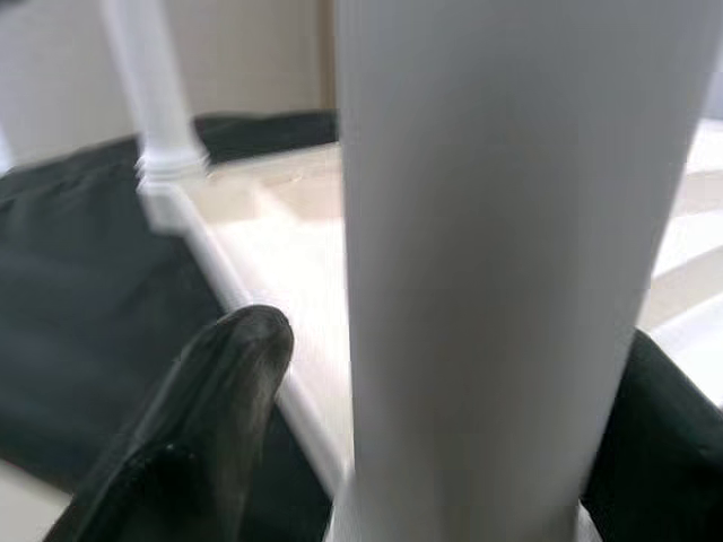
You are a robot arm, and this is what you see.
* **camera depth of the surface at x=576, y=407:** 6.0 cm
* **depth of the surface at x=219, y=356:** 7.0 cm
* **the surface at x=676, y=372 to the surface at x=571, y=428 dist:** 1.8 cm
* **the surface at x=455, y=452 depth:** 6.1 cm
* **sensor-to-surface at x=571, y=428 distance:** 6.1 cm
